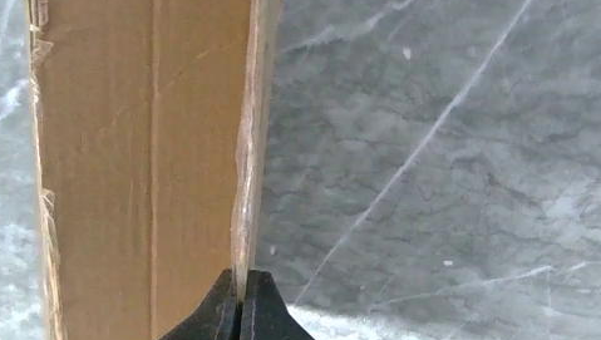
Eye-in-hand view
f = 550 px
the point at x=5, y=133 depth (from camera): 39.6 cm.
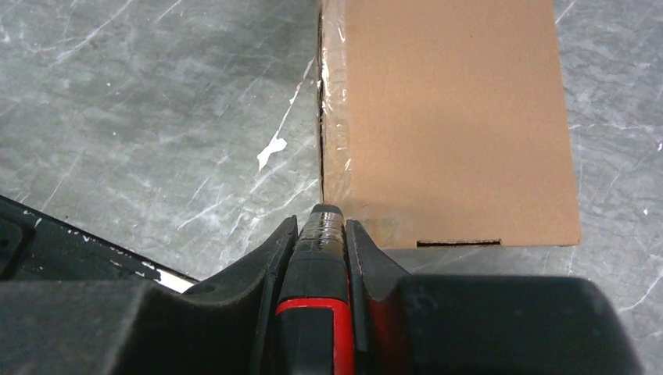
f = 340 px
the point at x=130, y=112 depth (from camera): 28.7 cm.
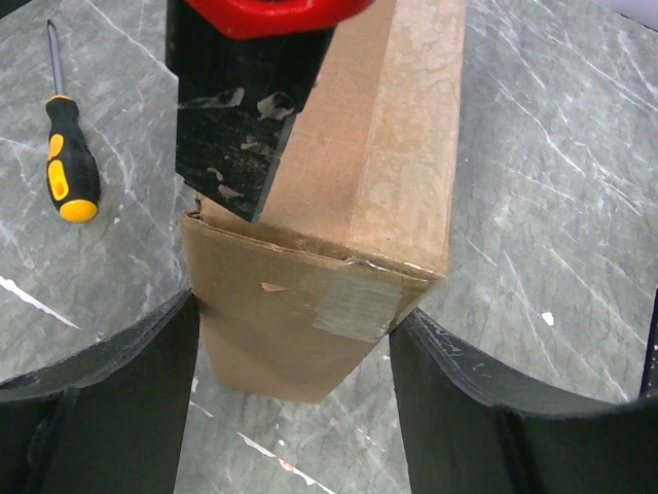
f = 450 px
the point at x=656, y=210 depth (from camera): 38.6 cm.
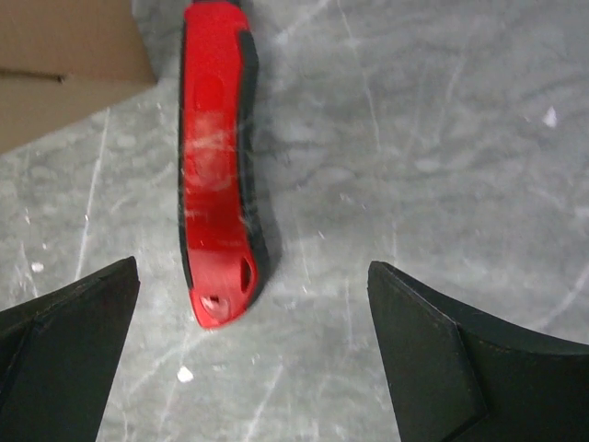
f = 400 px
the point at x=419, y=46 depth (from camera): 16.3 cm.
